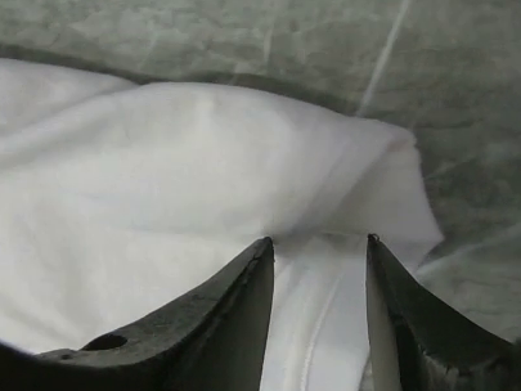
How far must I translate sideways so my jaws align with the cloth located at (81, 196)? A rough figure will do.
Roughly 72mm to the left for the cloth.
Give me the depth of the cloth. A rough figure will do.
About 153mm.
